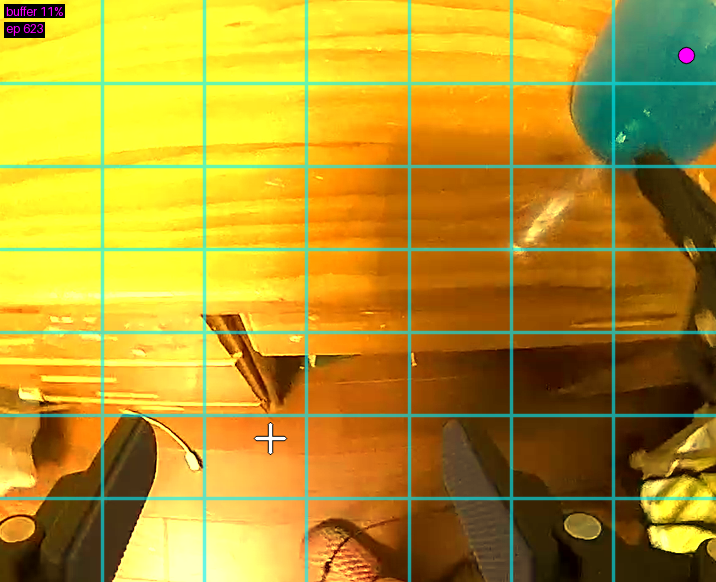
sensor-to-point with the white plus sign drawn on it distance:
834 millimetres
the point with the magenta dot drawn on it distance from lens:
131 millimetres
